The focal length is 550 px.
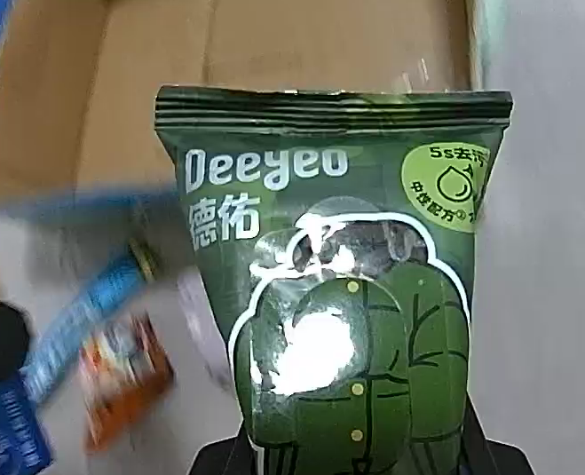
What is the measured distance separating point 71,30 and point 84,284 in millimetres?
232

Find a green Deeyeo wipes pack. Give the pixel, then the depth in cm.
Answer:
(346, 312), 8.9 cm

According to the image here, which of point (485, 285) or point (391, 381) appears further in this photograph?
point (485, 285)

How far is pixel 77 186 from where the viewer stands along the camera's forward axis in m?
0.440

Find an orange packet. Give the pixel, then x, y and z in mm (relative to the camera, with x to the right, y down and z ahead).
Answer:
(122, 376), at (-118, 93, 356)

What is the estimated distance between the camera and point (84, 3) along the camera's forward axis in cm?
46.2

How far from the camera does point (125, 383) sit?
35.6 cm

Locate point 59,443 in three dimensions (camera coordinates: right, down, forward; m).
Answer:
(-0.189, 0.159, 0.384)

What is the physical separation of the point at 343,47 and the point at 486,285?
0.648ft

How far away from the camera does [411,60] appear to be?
1.168 ft

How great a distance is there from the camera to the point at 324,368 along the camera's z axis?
0.287 ft

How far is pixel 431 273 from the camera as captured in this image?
0.090 meters

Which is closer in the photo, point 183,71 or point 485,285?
point 485,285

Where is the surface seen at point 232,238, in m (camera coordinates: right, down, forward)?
(-0.010, 0.000, 0.094)

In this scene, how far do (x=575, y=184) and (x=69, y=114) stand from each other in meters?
0.407

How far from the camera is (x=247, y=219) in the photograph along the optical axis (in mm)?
94

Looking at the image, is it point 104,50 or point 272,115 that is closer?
point 272,115

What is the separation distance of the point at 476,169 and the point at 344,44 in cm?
31.2

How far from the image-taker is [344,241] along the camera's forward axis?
91 millimetres
